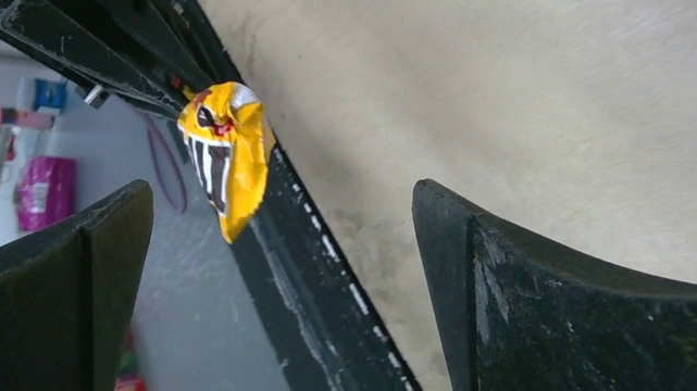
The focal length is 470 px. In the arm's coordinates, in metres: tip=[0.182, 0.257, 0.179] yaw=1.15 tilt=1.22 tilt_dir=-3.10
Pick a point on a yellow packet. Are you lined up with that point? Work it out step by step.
Yellow packet: pixel (229, 140)
Where the gripper would land if it went straight down: (525, 184)
Gap right in the image ~ -0.029 m
Gap up in the image ~ 0.016 m
Image right, in the arm's axes = (cos(yaw), sin(yaw)) = (cos(1.15), sin(1.15)) = (0.408, 0.913)
Image up, in the arm's axes = (-sin(yaw), cos(yaw)) = (-0.913, 0.408)
Move = gap right * image right + gap up * image up = -0.029 * (0.408, 0.913) + 0.016 * (-0.913, 0.408) = (-0.026, -0.020) m
New position = tip + move = (0.182, 0.257) + (-0.026, -0.020) = (0.156, 0.237) m
Length of the move = sqrt((-0.026)**2 + (-0.020)**2) = 0.033 m
Lined up (within 0.02 m)? 0.033 >= 0.02, so no
